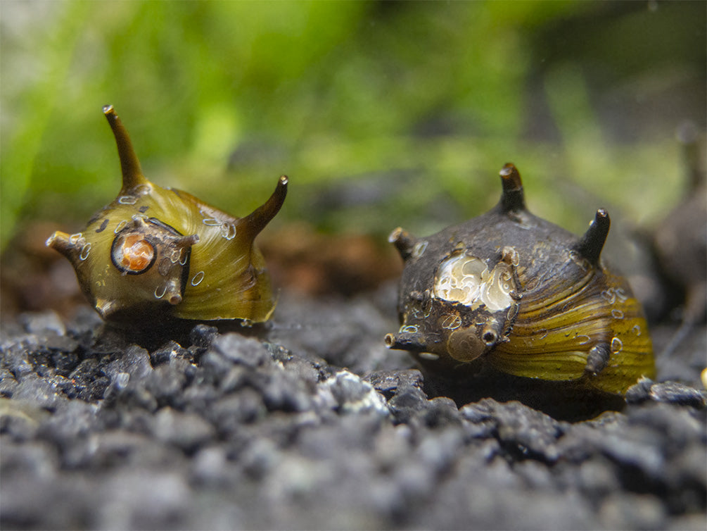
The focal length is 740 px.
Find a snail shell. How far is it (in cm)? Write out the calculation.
Position in the image: (521, 299)
Edges: (404, 267), (648, 336)
Size in the image = √((648 - 404)² + (336 - 267)²) = 254 px
Physical size ≈ 1.4 cm
Distance from the camera = focal length × physical size / size in the image = 740 × 1.4 / 254 = 4.1 cm
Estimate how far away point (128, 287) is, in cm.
4.1
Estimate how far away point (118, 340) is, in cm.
4.4
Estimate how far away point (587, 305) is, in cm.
4.1
